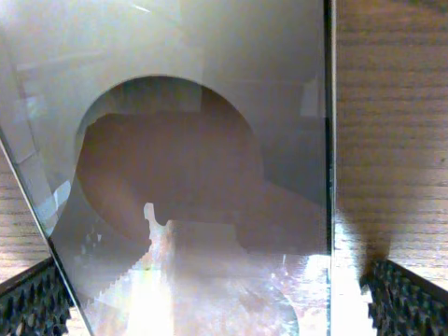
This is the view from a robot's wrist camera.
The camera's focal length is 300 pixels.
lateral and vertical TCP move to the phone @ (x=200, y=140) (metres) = left 0.006; up 0.047
